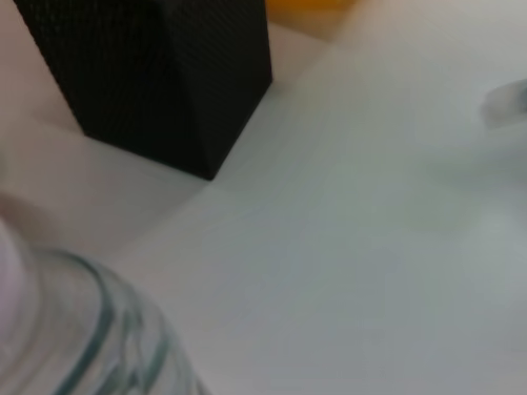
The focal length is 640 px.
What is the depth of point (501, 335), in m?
0.263
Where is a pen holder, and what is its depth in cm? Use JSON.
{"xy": [162, 78], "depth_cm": 24.6}
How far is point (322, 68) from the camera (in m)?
0.341
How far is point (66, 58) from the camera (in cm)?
26.2
